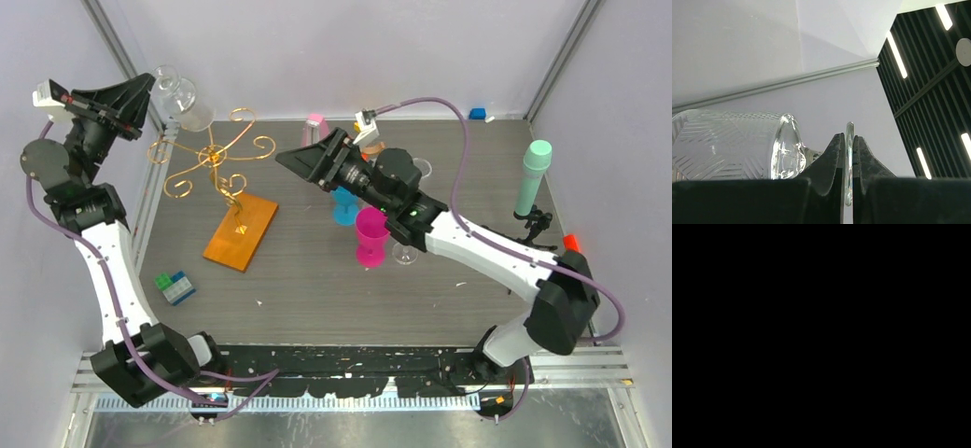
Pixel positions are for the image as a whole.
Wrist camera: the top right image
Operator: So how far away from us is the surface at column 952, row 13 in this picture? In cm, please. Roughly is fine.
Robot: 199cm.
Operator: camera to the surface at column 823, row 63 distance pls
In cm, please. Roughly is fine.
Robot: About 106cm.
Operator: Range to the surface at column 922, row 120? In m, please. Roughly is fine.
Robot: Somewhere near 2.97m.
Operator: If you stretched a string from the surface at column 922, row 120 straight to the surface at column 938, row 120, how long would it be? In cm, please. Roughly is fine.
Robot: About 35cm, straight-line.
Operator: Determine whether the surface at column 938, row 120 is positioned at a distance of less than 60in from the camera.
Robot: nope
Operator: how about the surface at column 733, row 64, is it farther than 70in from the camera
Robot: nope
